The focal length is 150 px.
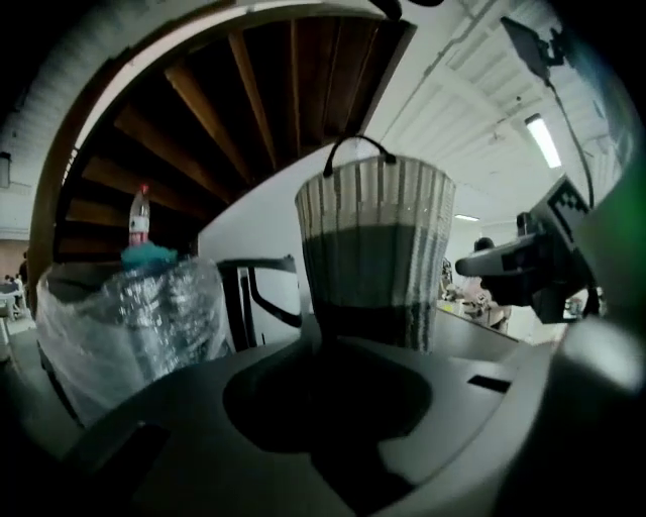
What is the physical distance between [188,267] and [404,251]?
515mm

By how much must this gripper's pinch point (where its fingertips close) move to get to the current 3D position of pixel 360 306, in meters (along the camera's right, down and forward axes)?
(0.069, 0.041, 0.182)

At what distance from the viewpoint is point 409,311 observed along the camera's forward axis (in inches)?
11.01

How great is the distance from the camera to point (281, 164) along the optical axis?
4.549 ft

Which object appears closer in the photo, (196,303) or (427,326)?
(427,326)

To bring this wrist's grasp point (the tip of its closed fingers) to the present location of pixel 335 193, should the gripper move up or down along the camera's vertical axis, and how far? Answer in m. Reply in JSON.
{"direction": "up", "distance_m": 0.188}

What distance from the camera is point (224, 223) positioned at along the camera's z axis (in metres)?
1.399

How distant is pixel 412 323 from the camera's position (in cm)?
28.1

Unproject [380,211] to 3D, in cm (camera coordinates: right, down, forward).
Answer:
(10.6, -8.8, 26.4)

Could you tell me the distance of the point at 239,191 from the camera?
1.379m

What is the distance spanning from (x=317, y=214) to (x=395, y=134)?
6.911 ft

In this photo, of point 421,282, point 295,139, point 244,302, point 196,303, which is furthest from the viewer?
point 295,139

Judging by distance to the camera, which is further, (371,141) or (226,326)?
(226,326)

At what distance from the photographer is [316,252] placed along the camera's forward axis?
0.346 m

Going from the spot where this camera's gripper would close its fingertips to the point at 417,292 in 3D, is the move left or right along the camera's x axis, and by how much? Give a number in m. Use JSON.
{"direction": "right", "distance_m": 0.189}

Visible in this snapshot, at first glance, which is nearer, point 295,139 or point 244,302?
point 244,302

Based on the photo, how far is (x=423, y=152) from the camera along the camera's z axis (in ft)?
5.799

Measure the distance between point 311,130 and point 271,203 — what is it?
81.5cm

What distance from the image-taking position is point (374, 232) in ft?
0.893

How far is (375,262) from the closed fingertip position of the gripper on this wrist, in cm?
19.9

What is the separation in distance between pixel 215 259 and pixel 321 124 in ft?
5.534

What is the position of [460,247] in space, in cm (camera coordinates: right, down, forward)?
(446.6, -36.6, 391.8)

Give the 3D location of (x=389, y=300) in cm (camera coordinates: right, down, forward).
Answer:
(13.1, 8.1, 27.9)

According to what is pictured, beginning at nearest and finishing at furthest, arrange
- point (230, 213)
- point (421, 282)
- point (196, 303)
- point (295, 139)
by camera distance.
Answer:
point (421, 282) → point (196, 303) → point (295, 139) → point (230, 213)

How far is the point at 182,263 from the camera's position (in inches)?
11.98

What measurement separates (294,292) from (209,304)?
69.9 cm

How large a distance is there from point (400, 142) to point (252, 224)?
2.159 m
